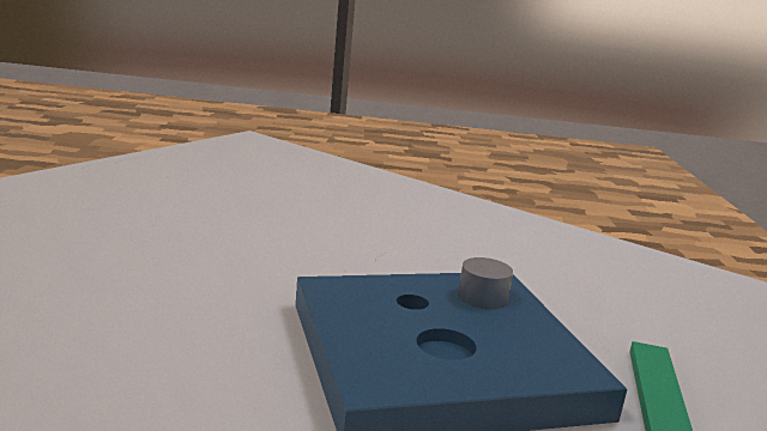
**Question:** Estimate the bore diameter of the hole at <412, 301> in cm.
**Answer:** 1.4

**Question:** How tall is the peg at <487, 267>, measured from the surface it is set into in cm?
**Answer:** 1.5

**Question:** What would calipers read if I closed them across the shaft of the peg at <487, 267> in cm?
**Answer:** 2.3

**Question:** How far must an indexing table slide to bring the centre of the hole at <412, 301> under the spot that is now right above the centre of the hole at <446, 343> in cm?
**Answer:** 3.6

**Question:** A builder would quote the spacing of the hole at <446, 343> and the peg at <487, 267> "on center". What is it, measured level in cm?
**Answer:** 4.9

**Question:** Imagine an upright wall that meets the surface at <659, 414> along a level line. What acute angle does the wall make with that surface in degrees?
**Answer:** 90

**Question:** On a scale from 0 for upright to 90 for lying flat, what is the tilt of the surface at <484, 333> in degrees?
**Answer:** 90

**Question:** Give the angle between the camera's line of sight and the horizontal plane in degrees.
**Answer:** 20

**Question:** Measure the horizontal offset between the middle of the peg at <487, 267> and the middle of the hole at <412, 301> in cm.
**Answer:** 3.4

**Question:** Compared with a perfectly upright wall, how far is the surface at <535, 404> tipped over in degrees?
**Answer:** 0

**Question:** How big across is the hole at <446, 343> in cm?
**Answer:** 2.4

